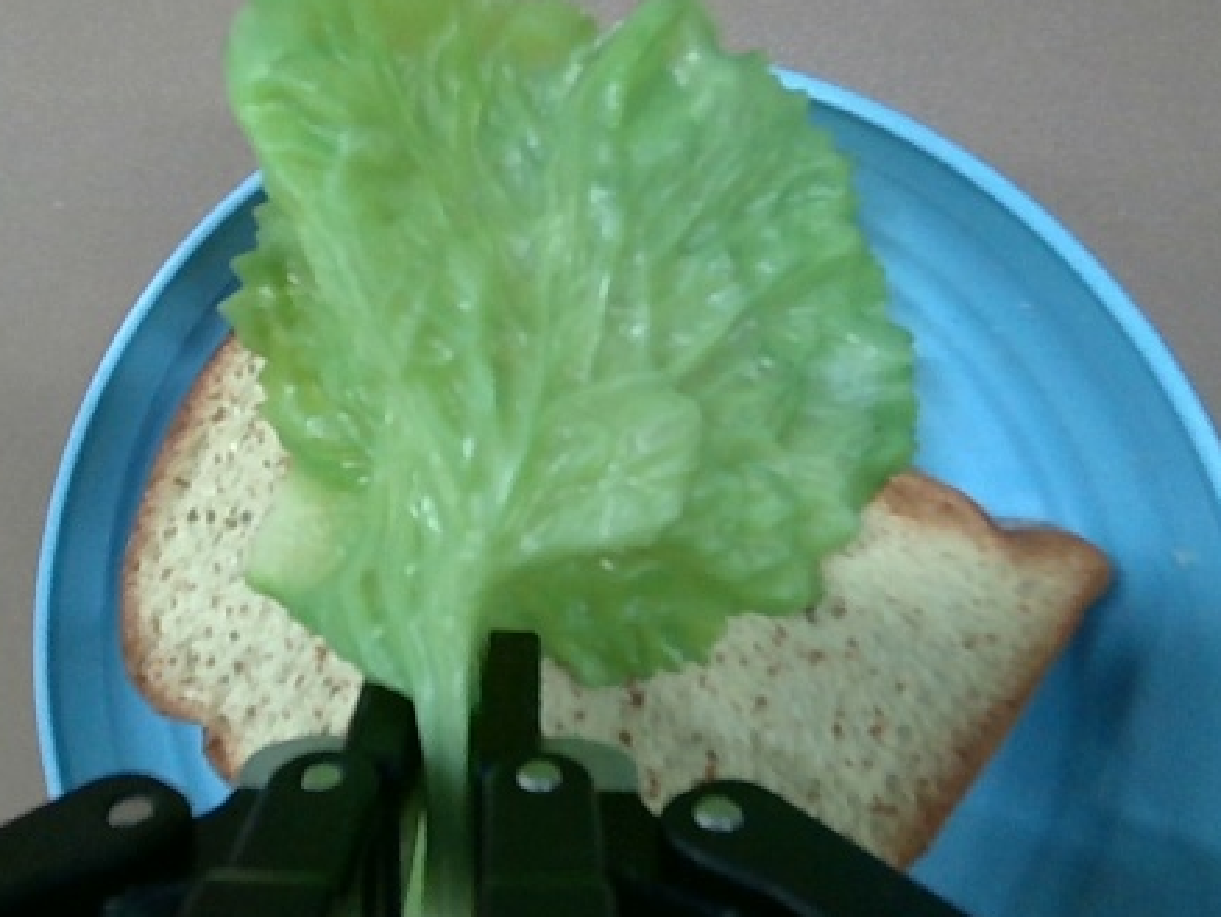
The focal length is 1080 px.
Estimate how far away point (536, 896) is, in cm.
9.2
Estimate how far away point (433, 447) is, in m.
0.14
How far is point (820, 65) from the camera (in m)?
0.19
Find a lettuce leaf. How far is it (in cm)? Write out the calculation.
Position in the image: (556, 377)
Opposite edges: (284, 449), (912, 390)
Size in pixels = √((912 − 284)² + (449 − 390)²) = 631 px
Actual size ≈ 8.7 cm
Distance = focal length × actual size ÷ size in pixels = 1080 × 8.7 ÷ 631 = 14.9 cm
